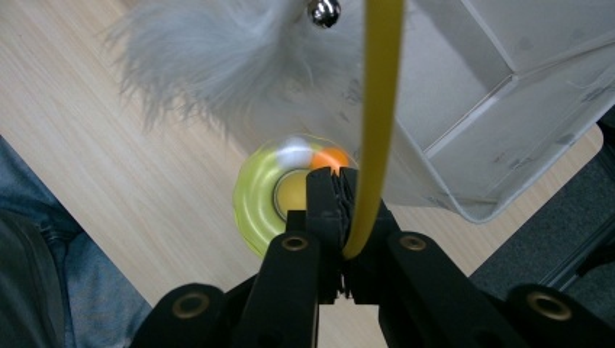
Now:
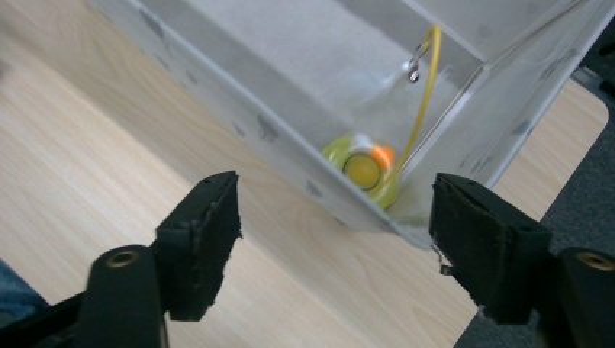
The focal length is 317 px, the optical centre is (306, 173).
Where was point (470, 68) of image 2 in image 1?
[501, 75]
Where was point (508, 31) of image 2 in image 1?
[548, 49]
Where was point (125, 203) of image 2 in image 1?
[159, 133]
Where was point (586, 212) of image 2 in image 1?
[542, 225]
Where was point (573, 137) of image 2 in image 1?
[570, 156]
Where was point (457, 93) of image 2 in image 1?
[485, 95]
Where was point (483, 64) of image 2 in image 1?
[513, 74]
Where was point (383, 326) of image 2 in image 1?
hidden
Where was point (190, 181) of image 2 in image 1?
[226, 125]
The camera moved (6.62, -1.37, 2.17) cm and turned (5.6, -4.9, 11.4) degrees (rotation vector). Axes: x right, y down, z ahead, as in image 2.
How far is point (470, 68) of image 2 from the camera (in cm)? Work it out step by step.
Match in image 1: (501, 75)
Lens distortion: small
Corrected for the turn = (501, 75) rotated by (-5.6, 4.9, -11.4) degrees = (512, 64)
Parallax in x = 512 - 470 = 42 px
Pixels from centre = 512 - 306 = 206 px
Depth = (focal length · move right - pixels from centre · move ahead) / parallax = (317 · 6.62 - 206 · 2.17) / 42 = (2098.54 - 447.02) / 42 = 1651.52 / 42 = 39.3 cm
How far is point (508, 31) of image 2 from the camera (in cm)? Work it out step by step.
Match in image 1: (548, 49)
Lens distortion: small
Corrected for the turn = (548, 49) rotated by (-5.6, 4.9, -11.4) degrees = (554, 28)
Parallax in x = 554 - 508 = 46 px
Pixels from centre = 554 - 306 = 248 px
Depth = (focal length · move right - pixels from centre · move ahead) / parallax = (317 · 6.62 - 248 · 2.17) / 46 = (2098.54 - 538.16) / 46 = 1560.38 / 46 = 33.9 cm
